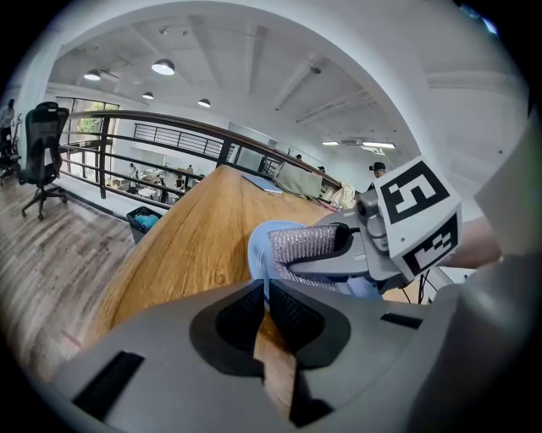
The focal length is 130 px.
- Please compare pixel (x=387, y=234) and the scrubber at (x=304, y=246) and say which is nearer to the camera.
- Pixel (x=387, y=234).
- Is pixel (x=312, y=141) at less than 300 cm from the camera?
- No.
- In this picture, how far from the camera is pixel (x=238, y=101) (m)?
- Approximately 3.985 m.
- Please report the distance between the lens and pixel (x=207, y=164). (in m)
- Approximately 4.583 m.
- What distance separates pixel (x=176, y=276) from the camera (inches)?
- Approximately 4.4 in.
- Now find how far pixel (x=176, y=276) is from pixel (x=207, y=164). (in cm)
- Approximately 547.4 cm.
